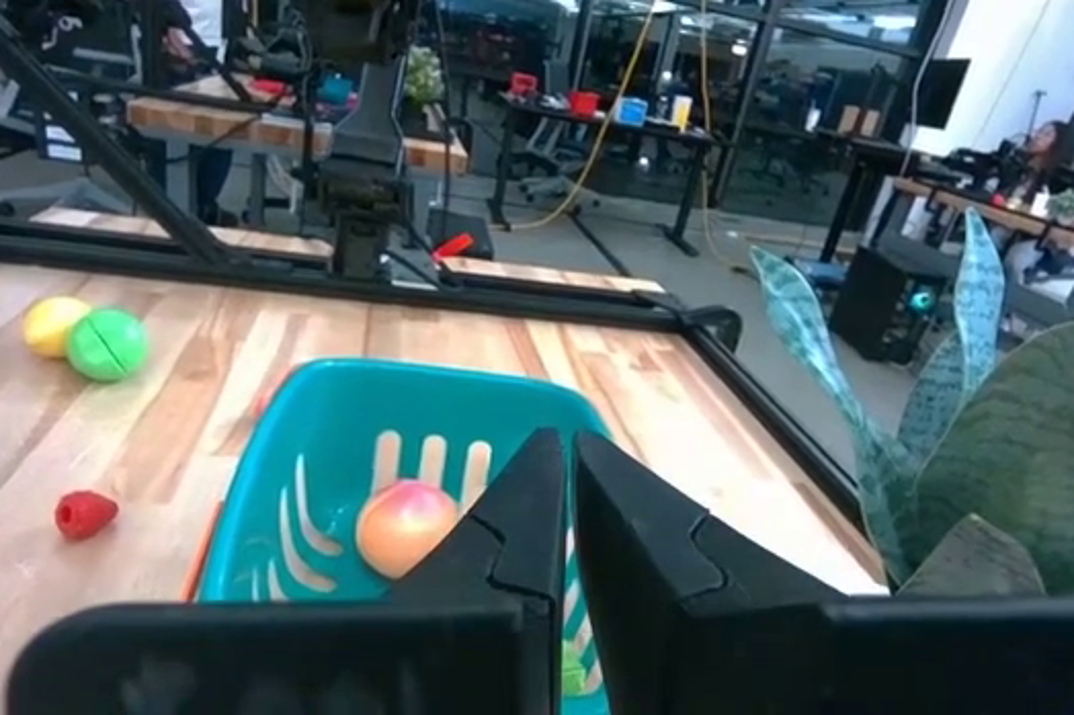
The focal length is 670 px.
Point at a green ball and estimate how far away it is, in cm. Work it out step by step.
Position in the image: (105, 343)
Opposite edges: (108, 310), (108, 382)
Size in the image = 382 - 310 = 72 px
Physical size ≈ 6.1 cm
Distance = focal length · physical size / size in the image = 670 · 6.1 / 72 = 56.8 cm
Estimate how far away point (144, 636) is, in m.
0.035
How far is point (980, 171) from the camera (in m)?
3.409
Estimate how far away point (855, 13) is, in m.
4.391
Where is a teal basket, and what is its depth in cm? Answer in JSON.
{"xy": [369, 421], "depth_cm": 45.8}
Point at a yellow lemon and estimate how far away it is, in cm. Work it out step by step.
Position in the image: (52, 318)
Opposite edges: (34, 352), (67, 297)
Size in the image = √((67 - 34)² + (352 - 297)²) = 64 px
Physical size ≈ 5.3 cm
Distance = focal length · physical size / size in the image = 670 · 5.3 / 64 = 55.5 cm
